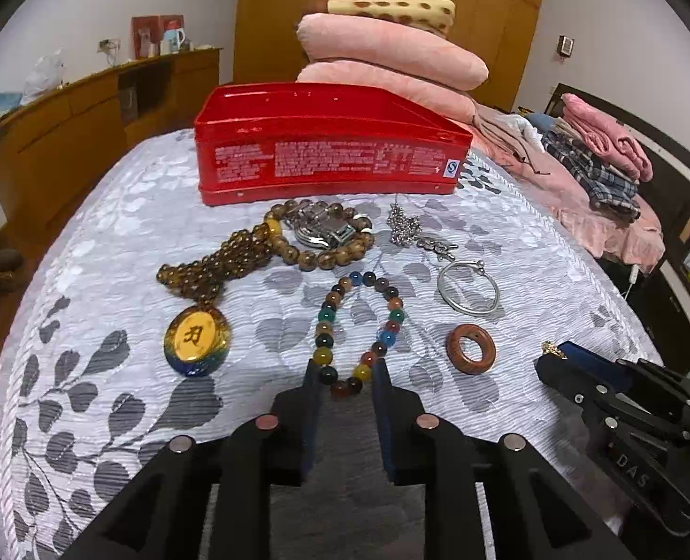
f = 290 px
1. Tell me how far into the scene point (119,152) sits, measured from the camera. Tell me briefly.
About 120 cm from the camera.
2. Checking: how far is point (454,143) from my camera right now? Tell me briefly.
Depth: 23 cm.
3. How much greater is the camera distance to point (335,281) than to point (310,409)? Tell me briefly.
Roughly 9 cm.
